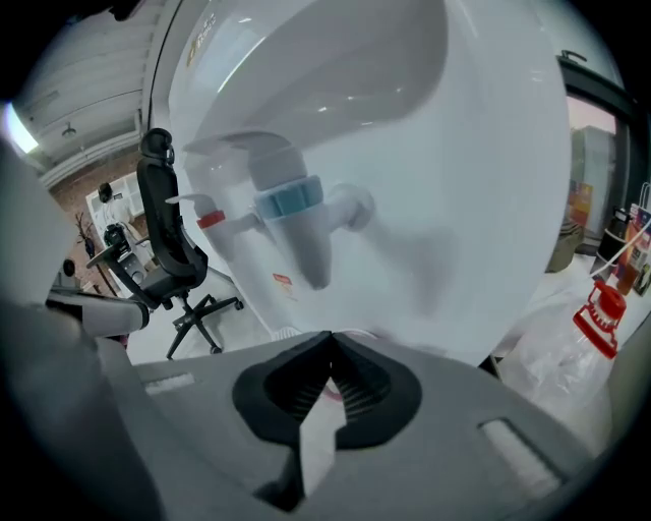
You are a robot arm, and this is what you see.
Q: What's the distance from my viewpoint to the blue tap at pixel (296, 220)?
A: 1.8 inches from the camera.
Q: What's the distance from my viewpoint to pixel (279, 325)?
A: 10.0 inches from the camera.
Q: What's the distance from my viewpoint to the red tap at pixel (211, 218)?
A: 4.3 inches from the camera.
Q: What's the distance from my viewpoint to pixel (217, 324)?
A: 36.6 inches from the camera.
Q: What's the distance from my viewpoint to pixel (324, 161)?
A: 3.2 inches from the camera.
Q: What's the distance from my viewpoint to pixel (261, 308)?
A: 9.2 inches from the camera.
